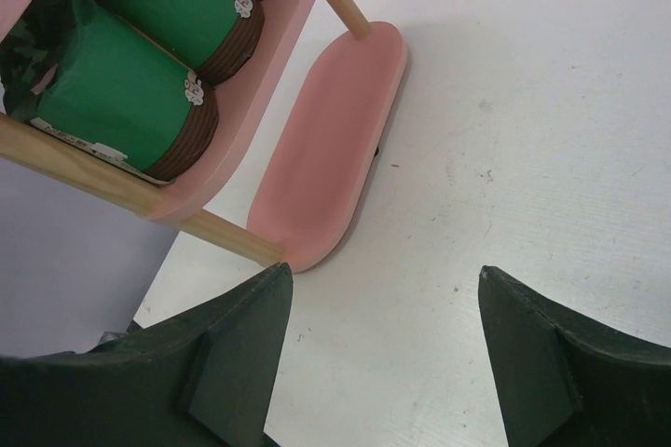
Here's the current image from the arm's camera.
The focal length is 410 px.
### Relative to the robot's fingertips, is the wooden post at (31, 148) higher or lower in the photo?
higher

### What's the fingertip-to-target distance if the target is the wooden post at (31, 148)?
about 31.2cm

